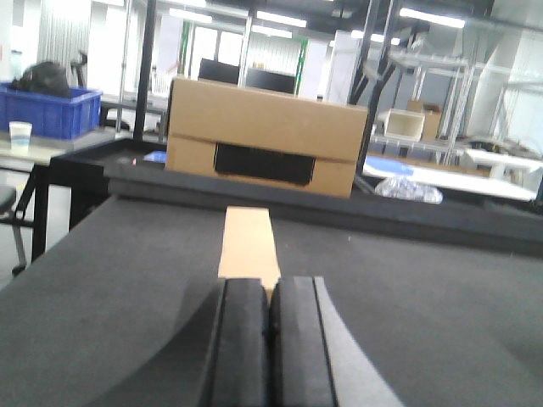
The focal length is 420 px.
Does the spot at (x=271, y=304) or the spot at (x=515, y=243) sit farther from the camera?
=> spot at (x=515, y=243)
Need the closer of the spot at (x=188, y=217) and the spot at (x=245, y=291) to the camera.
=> spot at (x=245, y=291)
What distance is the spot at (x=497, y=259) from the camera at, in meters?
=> 0.976
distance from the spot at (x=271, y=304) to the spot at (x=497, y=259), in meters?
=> 1.042
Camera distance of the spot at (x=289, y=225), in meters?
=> 0.982
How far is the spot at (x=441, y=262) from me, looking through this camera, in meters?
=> 0.897
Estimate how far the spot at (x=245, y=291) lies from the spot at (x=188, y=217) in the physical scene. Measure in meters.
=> 0.855
